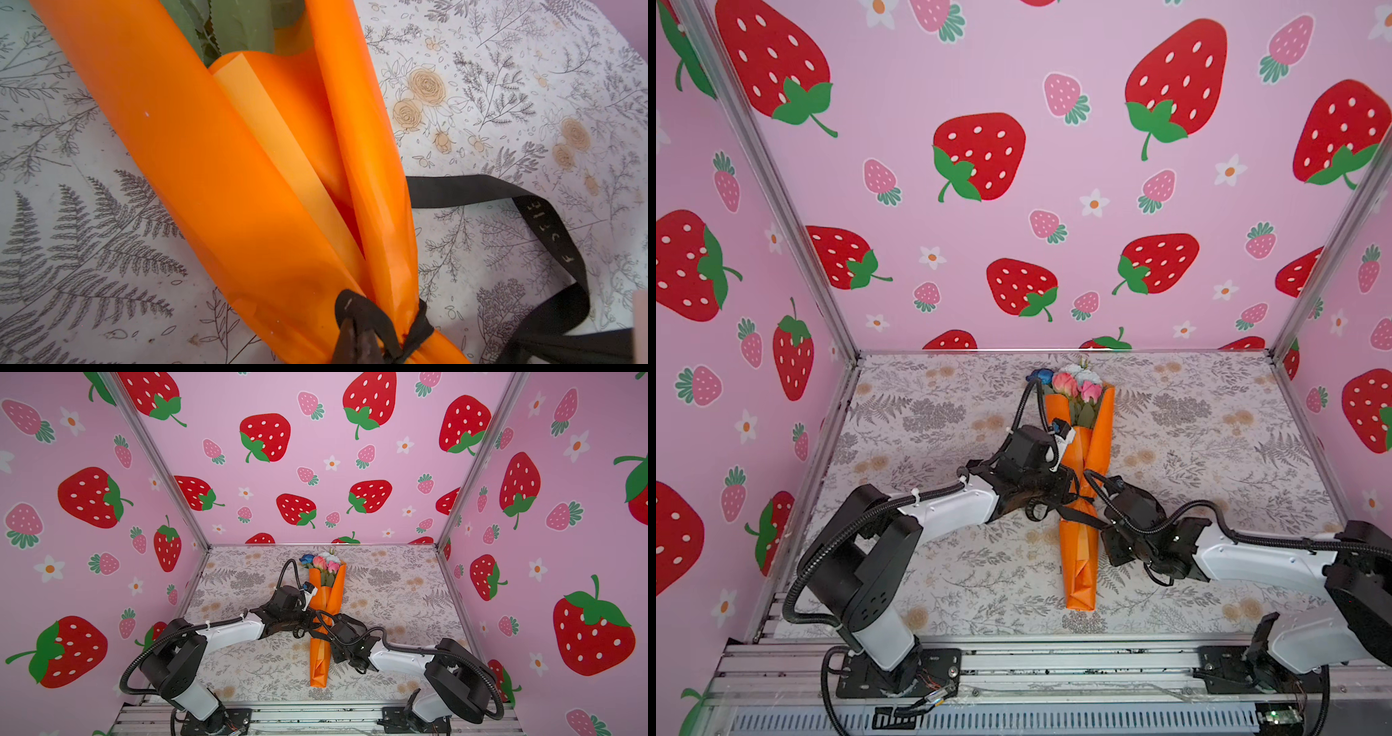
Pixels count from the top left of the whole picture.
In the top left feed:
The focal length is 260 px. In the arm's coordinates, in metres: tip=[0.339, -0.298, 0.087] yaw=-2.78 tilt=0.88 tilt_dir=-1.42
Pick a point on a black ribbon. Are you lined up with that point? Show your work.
Black ribbon: at (538, 216)
Going straight down, the gripper lands at: (336, 325)
Error right in the picture ≈ 0.184 m
Error up in the picture ≈ 0.073 m
Picture right, in the arm's axes = (cos(yaw), sin(yaw)) = (cos(-2.78), sin(-2.78)) = (-0.935, -0.354)
Picture up, in the arm's axes = (-sin(yaw), cos(yaw)) = (0.354, -0.935)
Move = error right × picture right + error up × picture up = 0.184 × (-0.935, -0.354) + 0.073 × (0.354, -0.935) = (-0.146, -0.133) m
Goal = tip + move = (0.339, -0.298) + (-0.146, -0.133) = (0.193, -0.431) m
Length of the move = √((-0.146)² + (-0.133)²) = 0.197 m
Lined up (within 0.02 m)? 0.197 ≥ 0.02, so no
